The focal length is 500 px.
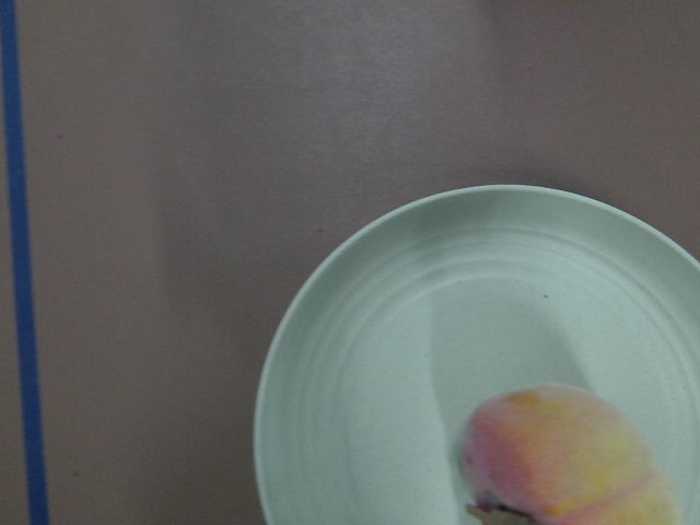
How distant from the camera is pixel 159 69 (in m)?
0.27

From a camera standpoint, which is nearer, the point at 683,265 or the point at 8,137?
the point at 683,265

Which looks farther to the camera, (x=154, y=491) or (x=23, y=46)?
(x=23, y=46)

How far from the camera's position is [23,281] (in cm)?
25.7

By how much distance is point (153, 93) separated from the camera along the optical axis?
0.865 feet

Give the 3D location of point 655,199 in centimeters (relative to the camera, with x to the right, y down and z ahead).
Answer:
(15.3, -3.1, 25.2)

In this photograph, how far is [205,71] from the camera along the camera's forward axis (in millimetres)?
264

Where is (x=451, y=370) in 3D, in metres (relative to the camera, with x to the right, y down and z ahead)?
(0.049, 0.053, 0.243)

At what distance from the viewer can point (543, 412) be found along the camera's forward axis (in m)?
0.18

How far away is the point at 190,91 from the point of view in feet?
0.86

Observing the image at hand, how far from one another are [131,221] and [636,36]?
27.7 cm

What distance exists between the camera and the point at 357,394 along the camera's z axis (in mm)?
240

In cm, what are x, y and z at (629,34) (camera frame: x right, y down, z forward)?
(14.5, -11.7, 26.1)

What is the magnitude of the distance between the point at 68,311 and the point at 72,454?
71 millimetres

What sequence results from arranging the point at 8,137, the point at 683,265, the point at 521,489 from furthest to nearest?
the point at 8,137
the point at 683,265
the point at 521,489

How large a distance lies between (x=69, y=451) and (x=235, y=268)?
0.12m

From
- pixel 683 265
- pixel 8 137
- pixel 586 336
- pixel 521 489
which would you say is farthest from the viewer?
pixel 8 137

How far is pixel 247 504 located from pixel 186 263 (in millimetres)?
122

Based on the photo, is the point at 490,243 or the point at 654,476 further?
the point at 490,243

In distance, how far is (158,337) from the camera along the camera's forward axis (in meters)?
0.25

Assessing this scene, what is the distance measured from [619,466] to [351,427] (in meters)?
0.12

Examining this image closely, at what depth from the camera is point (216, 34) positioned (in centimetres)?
26.6
